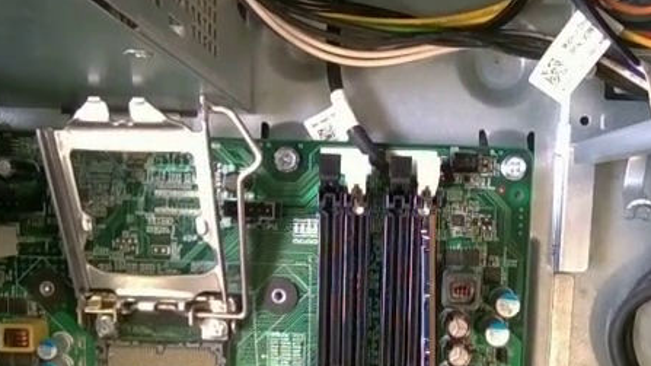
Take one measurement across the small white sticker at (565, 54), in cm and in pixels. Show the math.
Actual size: about 1.3 cm
Endpoints: (551, 44), (588, 72)
Size in the image = sqrt((588 - 551)^2 + (72 - 44)^2) = 46 px
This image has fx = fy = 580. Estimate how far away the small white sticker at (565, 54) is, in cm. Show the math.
Depth = focal length * actual size / size in the image = 580 * 1.3 / 46 = 16.4 cm
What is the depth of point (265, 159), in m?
0.182
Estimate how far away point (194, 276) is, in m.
0.179
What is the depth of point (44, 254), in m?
0.184
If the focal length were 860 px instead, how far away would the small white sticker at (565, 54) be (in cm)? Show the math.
Depth = focal length * actual size / size in the image = 860 * 1.3 / 46 = 24.3 cm
